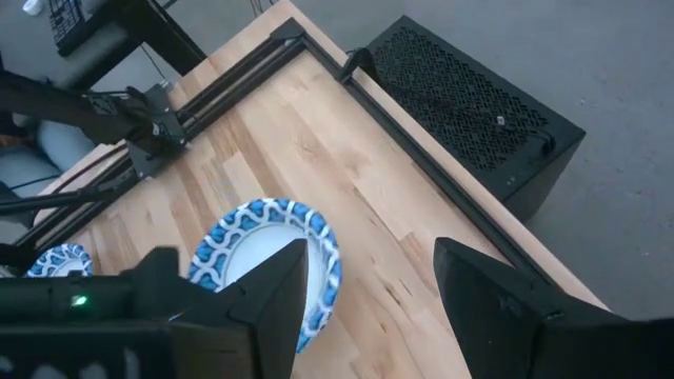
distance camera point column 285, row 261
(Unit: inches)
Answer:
3.5 in.
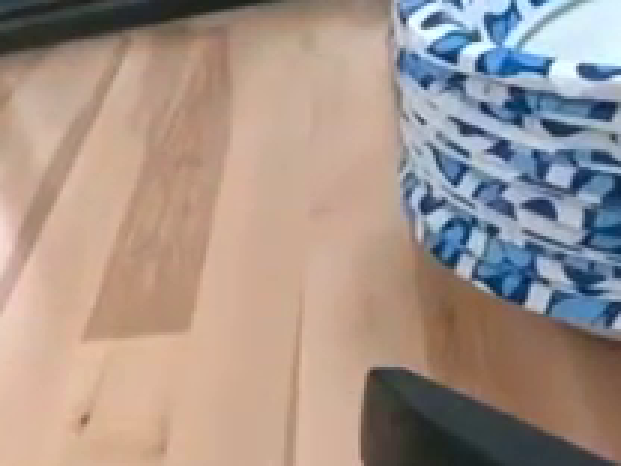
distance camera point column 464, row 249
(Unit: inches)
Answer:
13.0 in.
